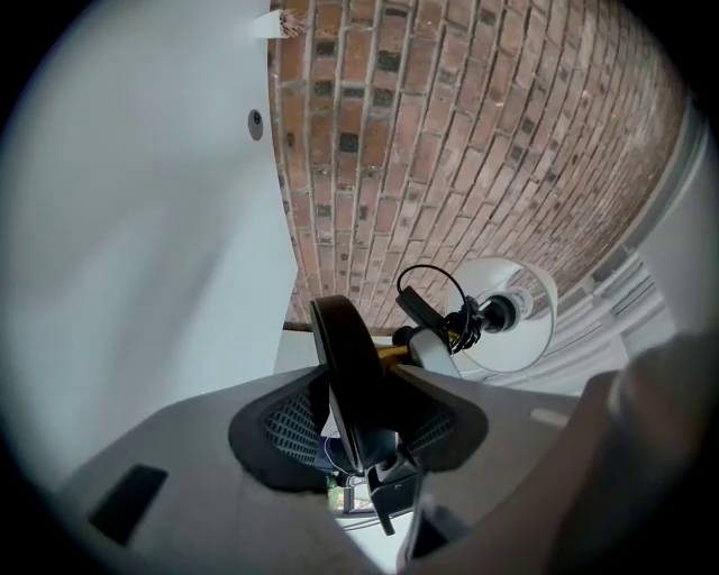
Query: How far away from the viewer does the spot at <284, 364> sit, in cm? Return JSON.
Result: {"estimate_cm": 90}
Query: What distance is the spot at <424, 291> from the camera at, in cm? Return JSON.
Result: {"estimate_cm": 75}
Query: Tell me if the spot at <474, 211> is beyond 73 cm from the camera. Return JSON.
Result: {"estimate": false}
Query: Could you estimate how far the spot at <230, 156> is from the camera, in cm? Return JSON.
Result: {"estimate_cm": 18}
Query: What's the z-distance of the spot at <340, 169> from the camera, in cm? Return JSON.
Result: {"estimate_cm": 35}
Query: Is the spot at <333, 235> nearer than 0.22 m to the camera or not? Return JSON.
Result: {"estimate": false}
